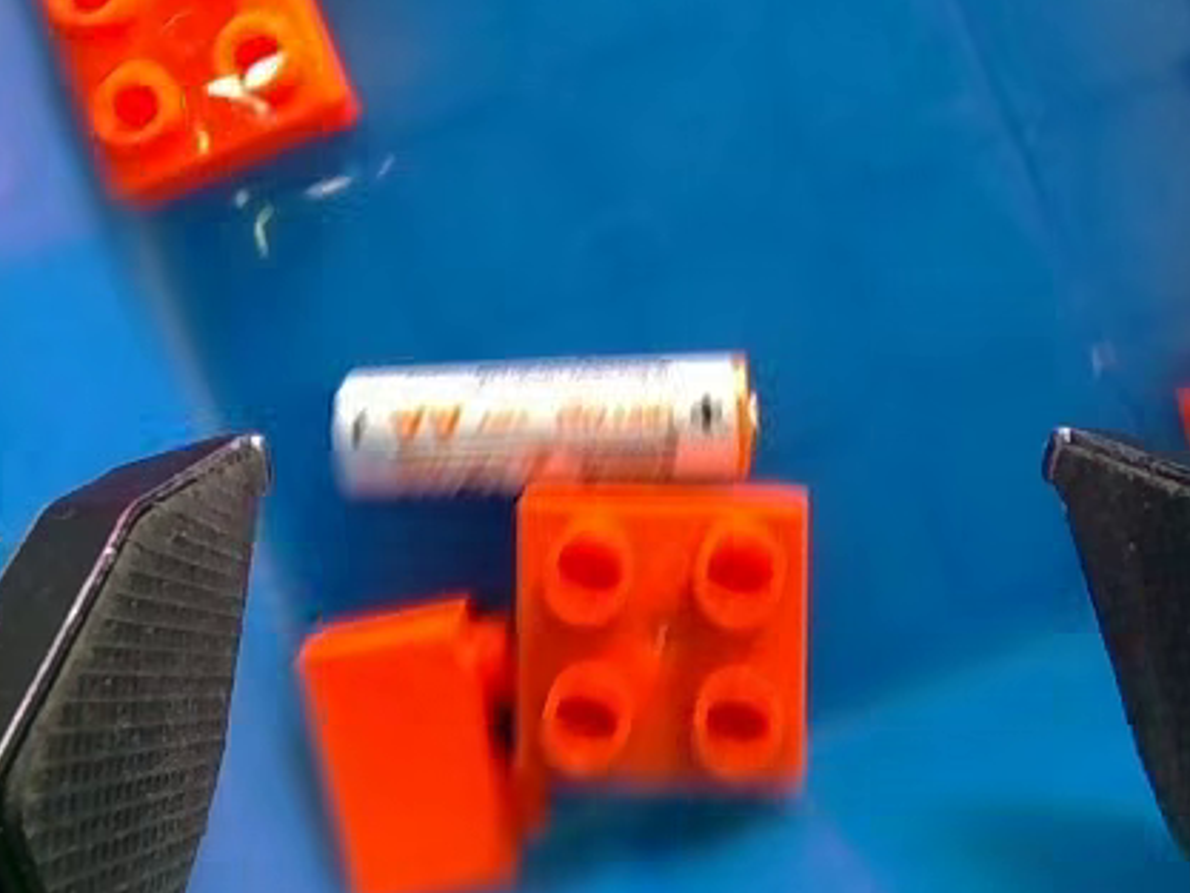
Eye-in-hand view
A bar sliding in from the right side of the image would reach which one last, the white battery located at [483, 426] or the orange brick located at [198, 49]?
The orange brick.
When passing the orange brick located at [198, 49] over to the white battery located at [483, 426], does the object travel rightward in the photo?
Yes.
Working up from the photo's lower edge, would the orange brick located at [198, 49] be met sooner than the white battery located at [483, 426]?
No.
